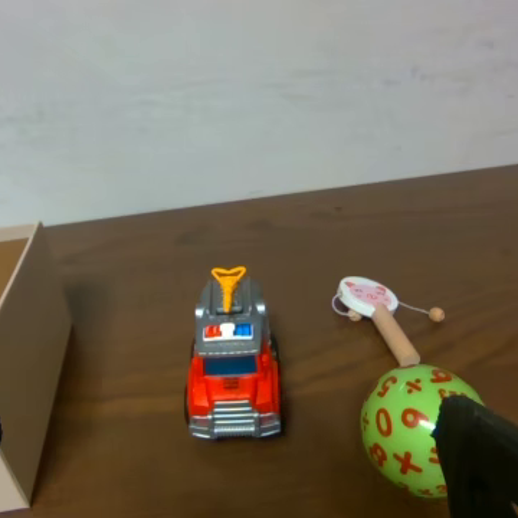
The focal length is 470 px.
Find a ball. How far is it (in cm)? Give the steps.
Position in the image: (400, 407)
Opposite edges: (392, 481), (436, 367)
Apparent size = sqrt((436 - 392)^2 + (481 - 367)^2) = 122 px
Actual size: about 6.3 cm
Depth = focal length * actual size / apparent size = 470 * 6.3 / 122 = 24.3 cm
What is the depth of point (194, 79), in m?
0.549
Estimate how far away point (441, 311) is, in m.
0.370
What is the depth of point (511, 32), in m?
0.555
